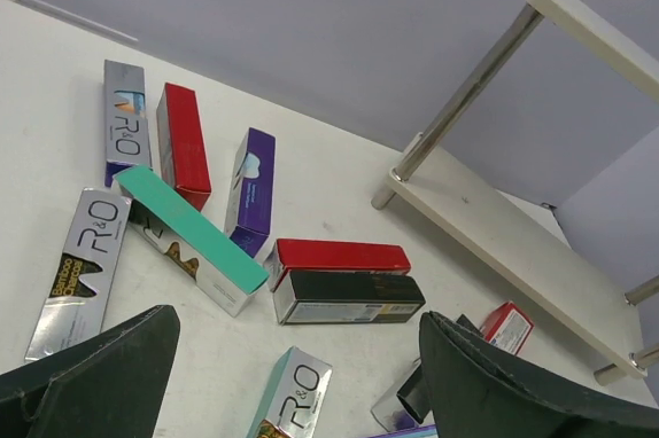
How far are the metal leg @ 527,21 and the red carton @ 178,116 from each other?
41.6 cm
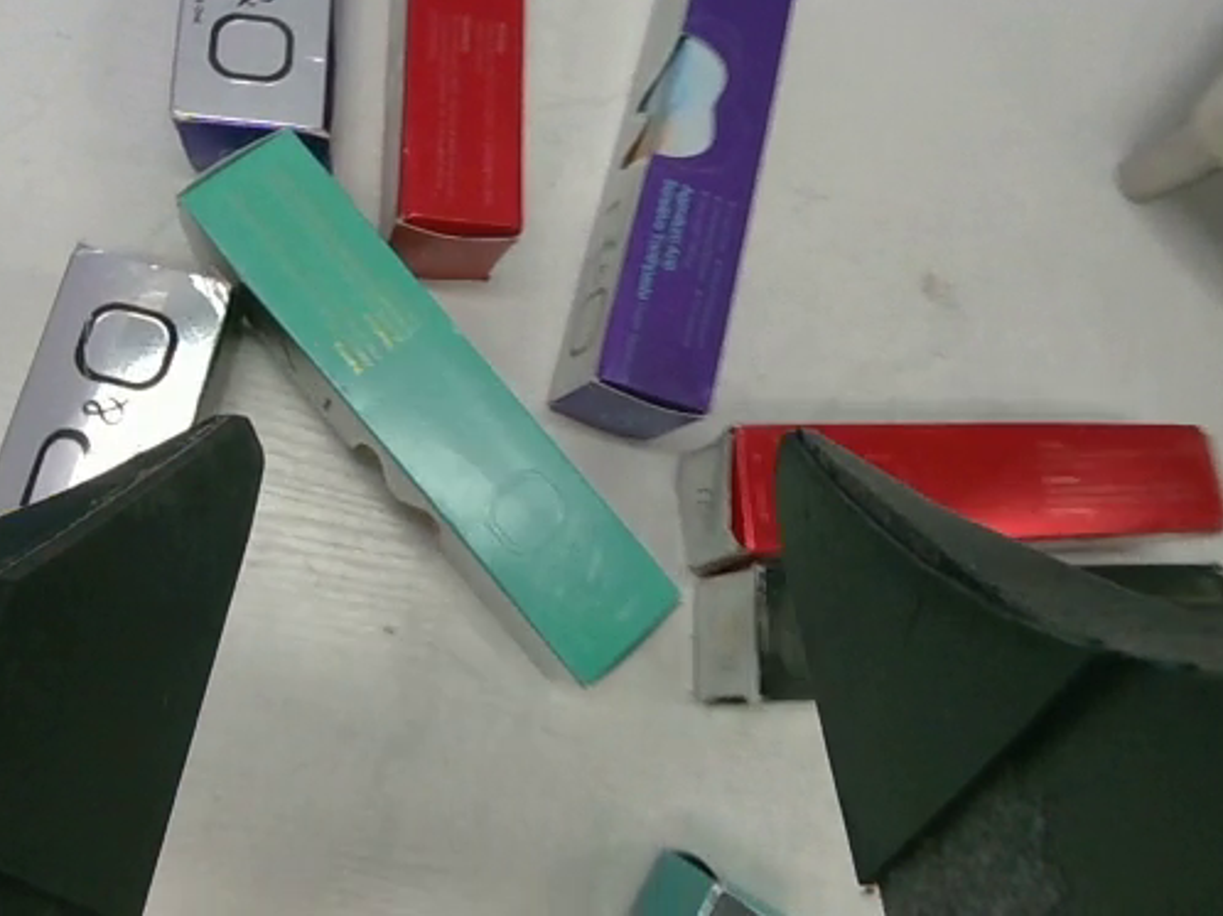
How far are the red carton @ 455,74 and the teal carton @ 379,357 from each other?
9.7 cm
